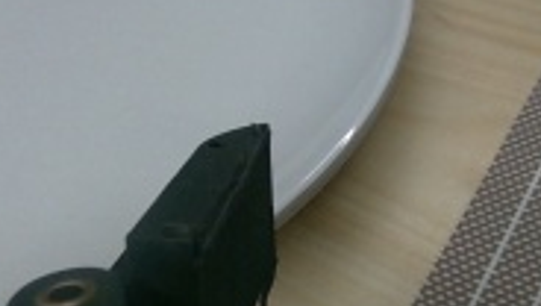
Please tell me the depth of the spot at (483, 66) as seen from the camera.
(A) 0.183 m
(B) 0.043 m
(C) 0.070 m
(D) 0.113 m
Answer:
(A) 0.183 m
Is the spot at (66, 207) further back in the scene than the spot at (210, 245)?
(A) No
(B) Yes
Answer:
(B) Yes
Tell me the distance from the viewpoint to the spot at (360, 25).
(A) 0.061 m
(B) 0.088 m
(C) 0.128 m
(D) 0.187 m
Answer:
(D) 0.187 m
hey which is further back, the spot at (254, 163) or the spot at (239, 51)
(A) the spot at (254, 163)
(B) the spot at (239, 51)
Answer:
(B) the spot at (239, 51)
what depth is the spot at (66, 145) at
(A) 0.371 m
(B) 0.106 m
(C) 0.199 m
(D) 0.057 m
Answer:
(C) 0.199 m
